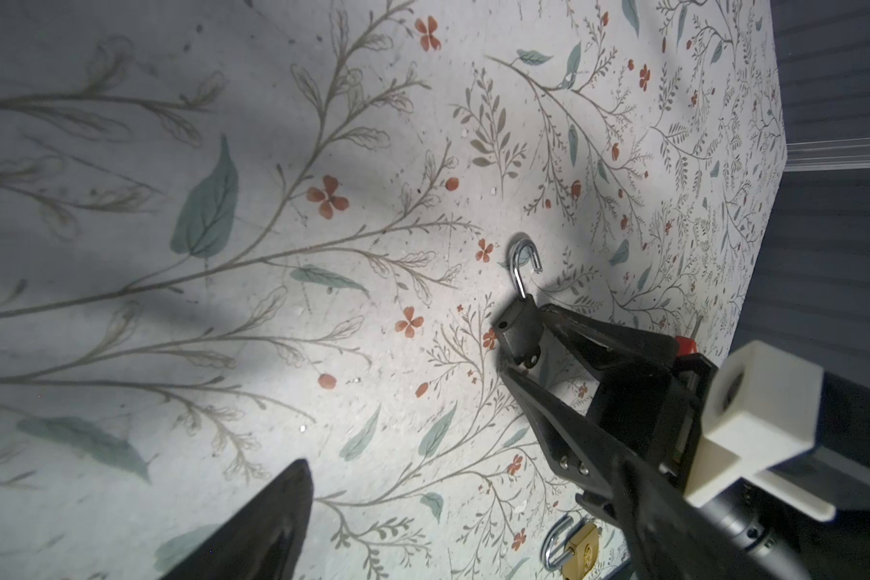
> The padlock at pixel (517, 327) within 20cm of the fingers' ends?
Yes
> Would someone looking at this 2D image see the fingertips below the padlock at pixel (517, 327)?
Yes
